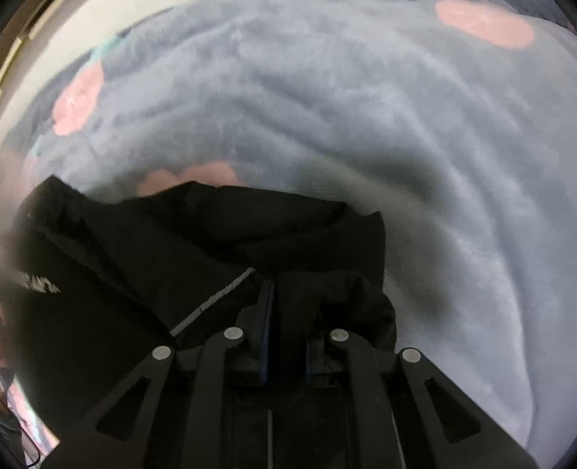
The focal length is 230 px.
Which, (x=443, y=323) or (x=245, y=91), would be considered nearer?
(x=443, y=323)

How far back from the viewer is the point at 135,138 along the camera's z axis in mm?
200

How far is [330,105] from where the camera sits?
0.156m

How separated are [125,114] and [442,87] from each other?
0.352m

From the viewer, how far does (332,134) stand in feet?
0.500

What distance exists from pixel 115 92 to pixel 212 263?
36.1cm

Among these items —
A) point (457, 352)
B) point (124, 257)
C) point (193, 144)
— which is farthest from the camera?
point (193, 144)

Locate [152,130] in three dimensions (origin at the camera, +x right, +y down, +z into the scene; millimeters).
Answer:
(-143, -109, 196)

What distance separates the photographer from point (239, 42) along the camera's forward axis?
0.665 ft

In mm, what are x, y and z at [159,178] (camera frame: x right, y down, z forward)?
(-114, -49, 179)

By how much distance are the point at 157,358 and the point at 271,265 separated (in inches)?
3.30

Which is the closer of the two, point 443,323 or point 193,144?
point 443,323

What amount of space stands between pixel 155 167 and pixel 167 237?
0.087 metres

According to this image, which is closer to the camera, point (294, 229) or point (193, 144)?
point (294, 229)

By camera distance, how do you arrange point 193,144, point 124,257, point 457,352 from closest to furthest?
point 457,352, point 124,257, point 193,144

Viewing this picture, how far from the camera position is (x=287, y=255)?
0.432ft

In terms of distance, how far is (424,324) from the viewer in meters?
0.115

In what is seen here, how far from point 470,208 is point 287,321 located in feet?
0.441

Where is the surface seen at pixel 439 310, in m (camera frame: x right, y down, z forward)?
(0.092, 0.046, 0.114)

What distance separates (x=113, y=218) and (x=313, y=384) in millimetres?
178

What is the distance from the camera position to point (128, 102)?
0.737ft

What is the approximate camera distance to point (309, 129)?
0.157 metres

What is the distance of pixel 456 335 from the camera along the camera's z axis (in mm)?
107
